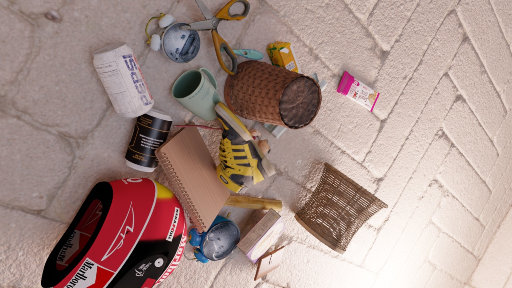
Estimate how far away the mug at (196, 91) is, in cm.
83.8
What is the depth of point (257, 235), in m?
1.042
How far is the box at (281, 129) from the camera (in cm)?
98.2
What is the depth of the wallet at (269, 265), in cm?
114.9
